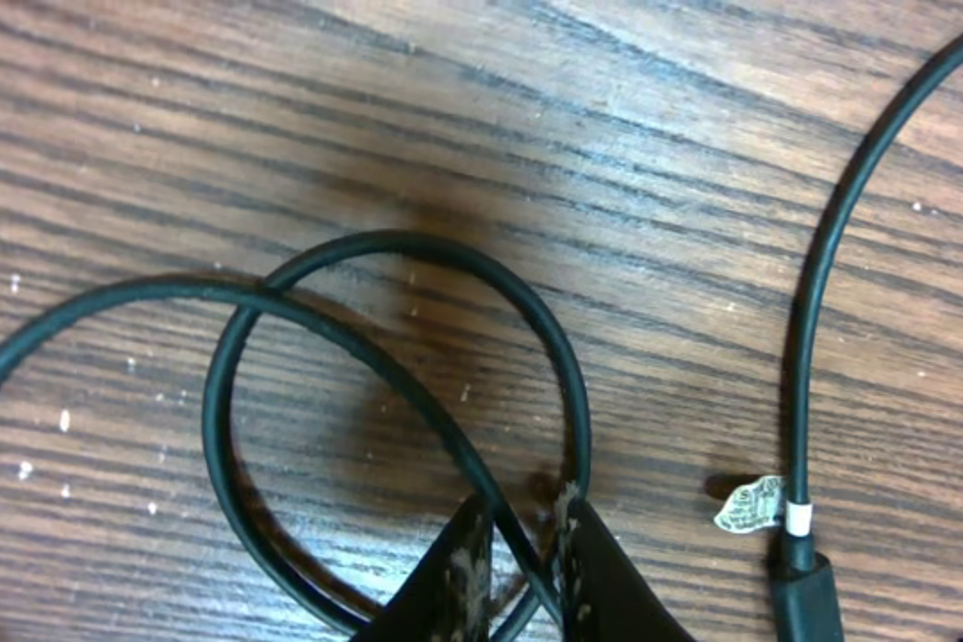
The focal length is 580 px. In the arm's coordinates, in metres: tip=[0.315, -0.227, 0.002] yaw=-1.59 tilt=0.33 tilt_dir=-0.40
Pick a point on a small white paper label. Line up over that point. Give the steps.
Small white paper label: pixel (753, 507)
Where the gripper would land: (523, 502)
Error right in the image: about 0.042 m
Error up in the image: about -0.001 m
Image right, in the arm's axes = (cos(yaw), sin(yaw)) = (cos(-1.59), sin(-1.59)) = (-0.019, -1.000)
Image up, in the arm's axes = (-sin(yaw), cos(yaw)) = (1.000, -0.019)
Move = error right * image right + error up * image up = 0.042 * (-0.019, -1.000) + (-0.001) * (1.000, -0.019) = (-0.002, -0.042) m
New position = tip + move = (0.315, -0.227) + (-0.002, -0.042) = (0.313, -0.269) m
Distance to move = sqrt((-0.002)^2 + (-0.042)^2) = 0.042 m
Lined up before the move (within 0.02 m)? 0.042 >= 0.02, so no
